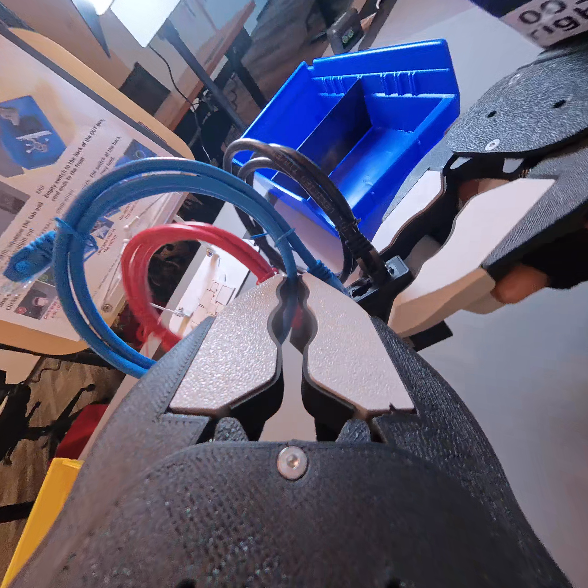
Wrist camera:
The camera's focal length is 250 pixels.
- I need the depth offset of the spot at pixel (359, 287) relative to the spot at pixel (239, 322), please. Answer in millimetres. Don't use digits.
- fifty-five millimetres
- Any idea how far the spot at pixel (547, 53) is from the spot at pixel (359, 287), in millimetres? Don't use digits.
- one hundred forty-one millimetres
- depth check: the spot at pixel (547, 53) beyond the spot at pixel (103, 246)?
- no
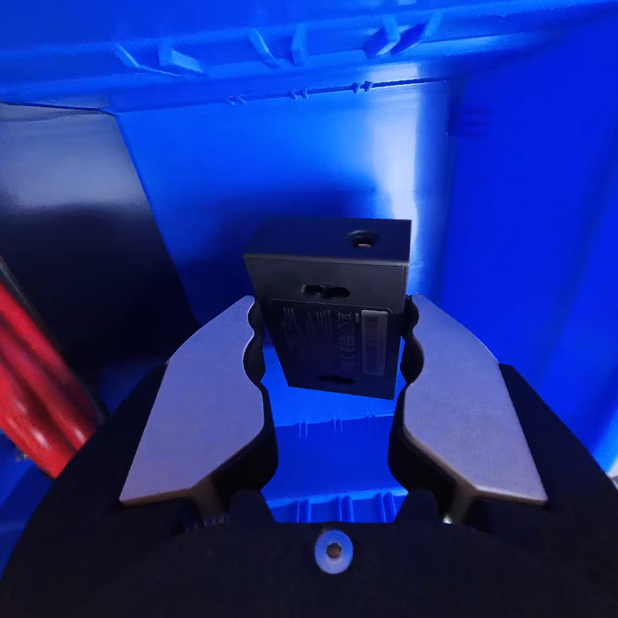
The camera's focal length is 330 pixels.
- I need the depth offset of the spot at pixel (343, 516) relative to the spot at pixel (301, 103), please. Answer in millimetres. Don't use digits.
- forty-three millimetres
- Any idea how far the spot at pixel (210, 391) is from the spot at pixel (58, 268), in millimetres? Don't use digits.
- fifty-six millimetres
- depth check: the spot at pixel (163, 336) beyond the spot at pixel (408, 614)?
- yes
